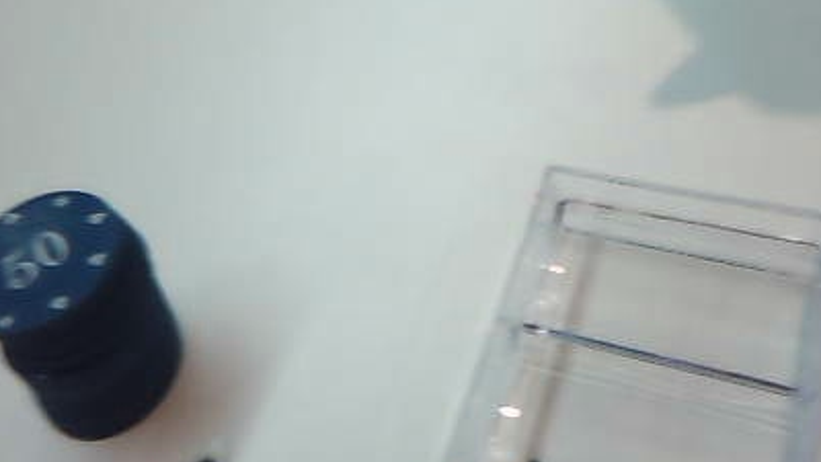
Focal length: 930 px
Operator: What is the longest measurement of the small round black poker chip at pixel (56, 278)? Use inches.
Robot: About 2.5 inches.
Operator: The small round black poker chip at pixel (56, 278) — depth? Use inches.
Robot: Looks like 8.4 inches.
